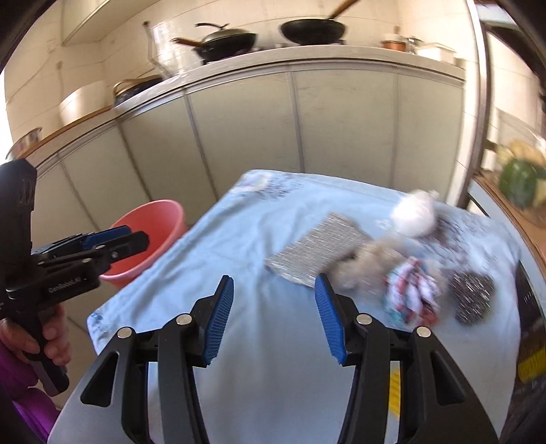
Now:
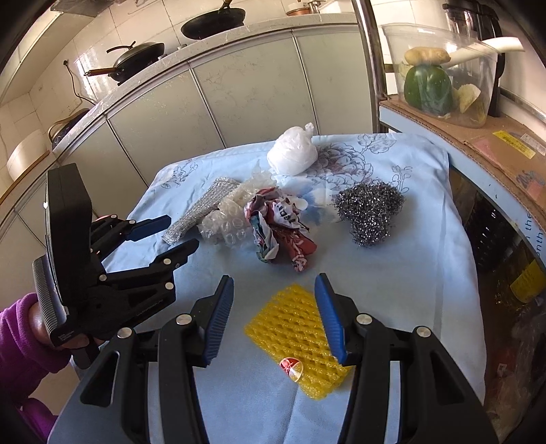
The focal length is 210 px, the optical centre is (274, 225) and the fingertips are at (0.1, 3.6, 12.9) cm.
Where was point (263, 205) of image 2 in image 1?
[410, 276]
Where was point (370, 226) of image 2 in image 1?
[472, 309]
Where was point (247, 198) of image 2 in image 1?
[386, 259]
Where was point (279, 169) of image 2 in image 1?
[402, 228]
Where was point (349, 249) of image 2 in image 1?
[451, 324]
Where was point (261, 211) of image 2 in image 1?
[411, 282]
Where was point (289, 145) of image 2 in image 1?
[421, 211]
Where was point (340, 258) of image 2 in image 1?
[444, 331]
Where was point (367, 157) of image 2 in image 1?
[467, 238]
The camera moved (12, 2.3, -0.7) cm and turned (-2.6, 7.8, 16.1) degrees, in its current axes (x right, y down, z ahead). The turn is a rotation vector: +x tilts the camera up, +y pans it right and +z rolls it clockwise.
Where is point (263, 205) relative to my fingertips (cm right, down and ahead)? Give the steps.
Same point in image 1: (410, 276)
Lens distortion: too large to triangulate
Estimated depth ≈ 17.7 cm
Right of the camera = (x − centre x) × depth / focal length = (263 − 274) × 17.7 / 210 = -0.9 cm
Down from the camera = (y − centre y) × depth / focal length = (205 − 225) × 17.7 / 210 = -1.7 cm
From the fingertips = (right, down, depth) − fingertips = (-0.9, -1.7, 17.7) − (0.1, 3.6, 12.9) = (-1.0, -5.3, 4.8) cm
If I closed now, would that point be between the fingertips? no
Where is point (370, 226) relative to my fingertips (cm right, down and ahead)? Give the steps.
Same point in image 1: (472, 309)
Lens distortion: too large to triangulate
Estimated depth ≈ 15.5 cm
Right of the camera ≈ 7.7 cm
Down from the camera ≈ 0.1 cm
From the fingertips = (right, down, depth) − fingertips = (7.7, 0.1, 15.5) − (0.1, 3.6, 12.9) = (7.6, -3.5, 2.6) cm
If I closed now, would that point be between the fingertips? no
